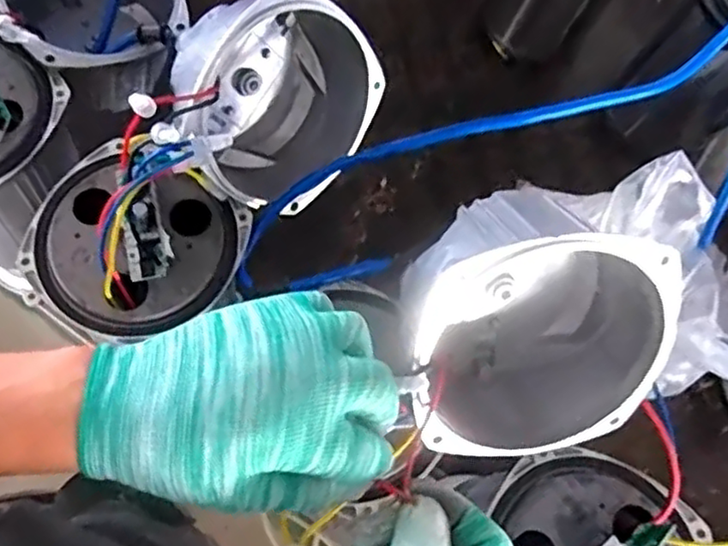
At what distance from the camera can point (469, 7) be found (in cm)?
83.5

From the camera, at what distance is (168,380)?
0.303 m

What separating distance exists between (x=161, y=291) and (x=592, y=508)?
0.956 ft

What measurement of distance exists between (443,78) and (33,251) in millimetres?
528

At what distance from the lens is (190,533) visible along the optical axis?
1.411 feet

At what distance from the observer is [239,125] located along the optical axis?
494 millimetres

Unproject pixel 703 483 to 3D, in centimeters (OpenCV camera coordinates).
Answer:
(31.7, 20.0, 67.6)

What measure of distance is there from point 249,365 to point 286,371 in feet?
0.055

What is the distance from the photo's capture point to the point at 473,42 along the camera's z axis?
81.8cm

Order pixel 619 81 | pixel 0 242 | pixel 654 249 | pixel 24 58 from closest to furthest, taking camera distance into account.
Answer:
1. pixel 654 249
2. pixel 24 58
3. pixel 0 242
4. pixel 619 81

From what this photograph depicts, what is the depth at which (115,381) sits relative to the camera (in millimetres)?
304

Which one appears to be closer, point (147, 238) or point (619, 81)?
point (147, 238)

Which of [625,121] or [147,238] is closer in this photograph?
[147,238]

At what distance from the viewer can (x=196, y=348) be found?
12.27 inches

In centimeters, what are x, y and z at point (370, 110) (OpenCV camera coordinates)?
(0.3, -11.4, 48.0)

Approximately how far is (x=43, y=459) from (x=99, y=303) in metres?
0.134

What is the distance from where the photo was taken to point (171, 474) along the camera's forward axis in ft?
0.959

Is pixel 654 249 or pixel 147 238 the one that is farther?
pixel 147 238

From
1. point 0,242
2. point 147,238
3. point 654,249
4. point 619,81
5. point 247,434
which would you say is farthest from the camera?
point 619,81

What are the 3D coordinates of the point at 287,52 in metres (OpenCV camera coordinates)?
(-0.057, -0.160, 0.491)

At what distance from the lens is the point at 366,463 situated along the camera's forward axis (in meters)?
0.303

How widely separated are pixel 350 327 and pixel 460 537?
0.107 metres

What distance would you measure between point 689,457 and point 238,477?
0.540m
